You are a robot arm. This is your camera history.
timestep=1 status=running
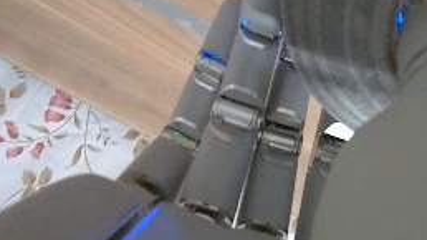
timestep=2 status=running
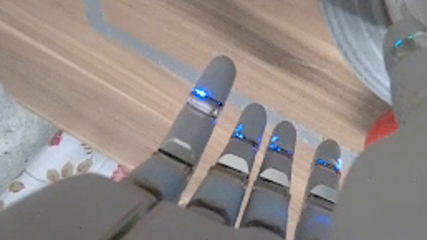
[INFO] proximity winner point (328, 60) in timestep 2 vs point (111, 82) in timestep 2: point (328, 60) in timestep 2
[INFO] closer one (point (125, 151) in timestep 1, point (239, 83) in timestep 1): point (239, 83) in timestep 1
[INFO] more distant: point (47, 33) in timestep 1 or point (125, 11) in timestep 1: point (47, 33) in timestep 1
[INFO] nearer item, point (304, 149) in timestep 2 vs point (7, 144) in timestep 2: point (304, 149) in timestep 2
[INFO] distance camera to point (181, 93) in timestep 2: 35.7 cm
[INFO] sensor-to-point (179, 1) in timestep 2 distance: 28.1 cm
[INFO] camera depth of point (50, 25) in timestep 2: 40.9 cm
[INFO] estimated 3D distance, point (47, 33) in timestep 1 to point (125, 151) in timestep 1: 17.5 cm
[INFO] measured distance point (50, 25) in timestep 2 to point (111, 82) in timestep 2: 7.4 cm
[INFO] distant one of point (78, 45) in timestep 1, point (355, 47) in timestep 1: point (78, 45) in timestep 1
